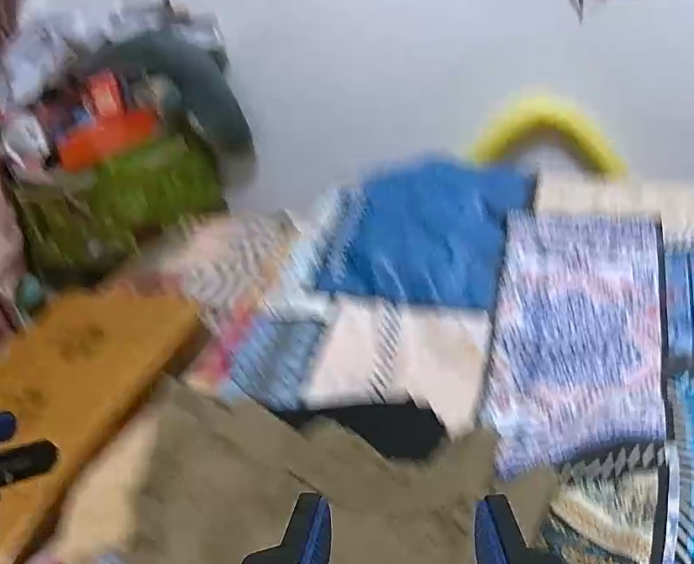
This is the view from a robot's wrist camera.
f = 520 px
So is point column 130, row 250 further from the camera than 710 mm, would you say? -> Yes.
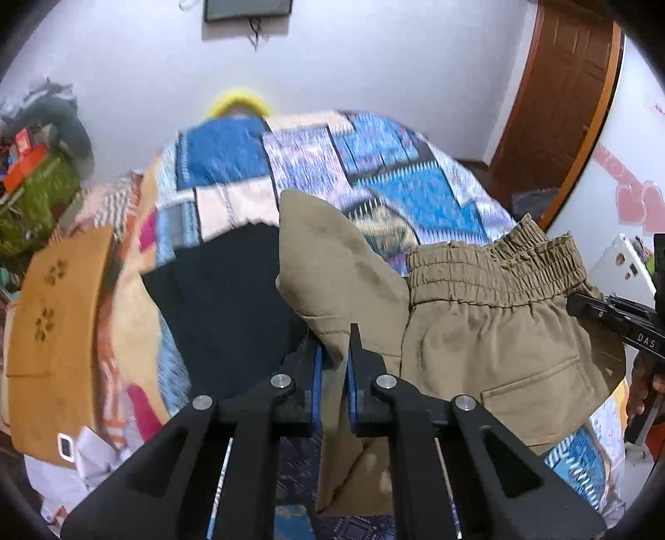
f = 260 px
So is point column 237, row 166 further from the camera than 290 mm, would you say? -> Yes.
